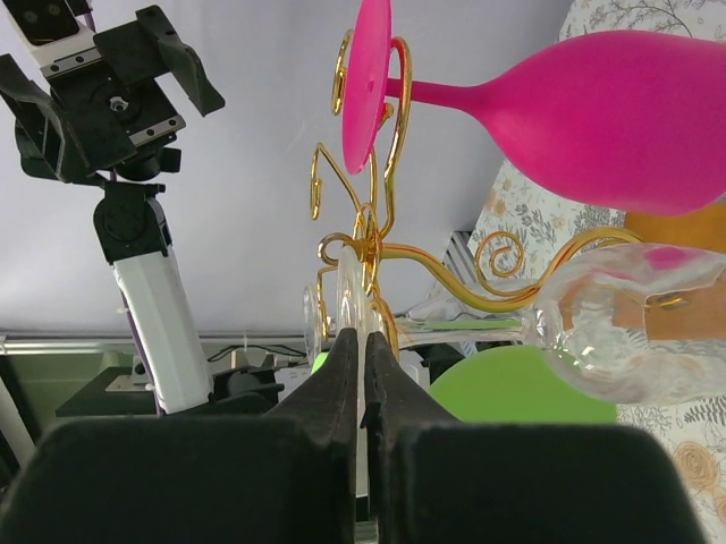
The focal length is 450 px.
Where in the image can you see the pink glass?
(613,119)

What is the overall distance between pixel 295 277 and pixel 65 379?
2824mm

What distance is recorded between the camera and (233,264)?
80.5 cm

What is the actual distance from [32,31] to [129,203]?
153 millimetres

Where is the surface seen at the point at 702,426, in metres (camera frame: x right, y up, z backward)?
(0.294, -0.131, -0.384)

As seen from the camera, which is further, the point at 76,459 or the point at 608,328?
the point at 608,328

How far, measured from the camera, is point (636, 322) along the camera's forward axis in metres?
0.167

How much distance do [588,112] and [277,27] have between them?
19.68 inches

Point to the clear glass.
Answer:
(624, 329)

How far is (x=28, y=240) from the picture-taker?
27.48 inches

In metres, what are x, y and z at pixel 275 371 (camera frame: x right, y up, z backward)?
(-0.118, -0.121, -0.568)

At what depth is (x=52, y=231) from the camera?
2.281 feet

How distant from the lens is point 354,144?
19.3 cm

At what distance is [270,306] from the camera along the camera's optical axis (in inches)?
35.24

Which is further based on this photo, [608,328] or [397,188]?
[397,188]

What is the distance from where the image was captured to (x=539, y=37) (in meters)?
0.622

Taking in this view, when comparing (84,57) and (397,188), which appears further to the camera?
(397,188)

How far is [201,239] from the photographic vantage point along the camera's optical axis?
29.78 inches

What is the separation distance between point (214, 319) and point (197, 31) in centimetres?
52.7
